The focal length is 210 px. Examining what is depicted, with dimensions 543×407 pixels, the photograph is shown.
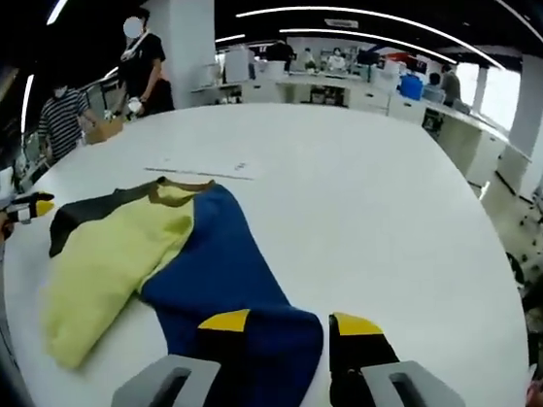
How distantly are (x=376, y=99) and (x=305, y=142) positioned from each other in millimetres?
1750

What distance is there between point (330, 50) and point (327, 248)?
5.936 metres

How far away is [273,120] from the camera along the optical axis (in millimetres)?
610

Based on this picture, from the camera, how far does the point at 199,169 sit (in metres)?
0.385

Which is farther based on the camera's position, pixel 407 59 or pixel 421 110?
pixel 407 59

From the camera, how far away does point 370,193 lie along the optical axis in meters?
0.296

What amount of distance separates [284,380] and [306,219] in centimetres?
19.0

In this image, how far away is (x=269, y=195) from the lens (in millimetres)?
304

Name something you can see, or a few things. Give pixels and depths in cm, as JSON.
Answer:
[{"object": "blue sleeve", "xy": [228, 288], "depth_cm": 18.5}]

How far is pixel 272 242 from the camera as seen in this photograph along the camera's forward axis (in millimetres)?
235

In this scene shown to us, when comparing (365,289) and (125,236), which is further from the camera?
(125,236)

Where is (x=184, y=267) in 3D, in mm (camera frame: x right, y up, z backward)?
(-96, -68, -202)

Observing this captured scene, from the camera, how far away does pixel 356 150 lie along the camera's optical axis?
422mm

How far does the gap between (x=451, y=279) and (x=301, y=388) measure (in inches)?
8.16

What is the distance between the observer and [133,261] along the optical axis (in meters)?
0.209

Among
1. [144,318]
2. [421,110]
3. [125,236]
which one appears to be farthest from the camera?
[421,110]

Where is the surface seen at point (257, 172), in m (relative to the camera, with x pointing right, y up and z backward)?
(-0.024, 0.055, -0.359)

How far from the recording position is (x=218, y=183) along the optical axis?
1.117ft
